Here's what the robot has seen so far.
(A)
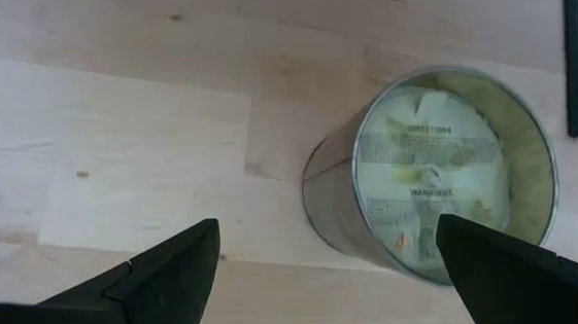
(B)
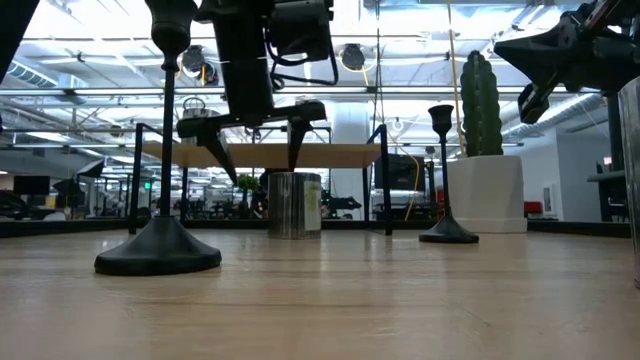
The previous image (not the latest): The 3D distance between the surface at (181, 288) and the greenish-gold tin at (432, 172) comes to 10 cm.
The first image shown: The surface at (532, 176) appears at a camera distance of 12 cm.
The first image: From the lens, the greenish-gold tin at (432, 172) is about 12 cm away.
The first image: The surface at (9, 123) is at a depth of 18 cm.
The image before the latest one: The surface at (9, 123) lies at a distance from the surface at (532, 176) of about 25 cm.
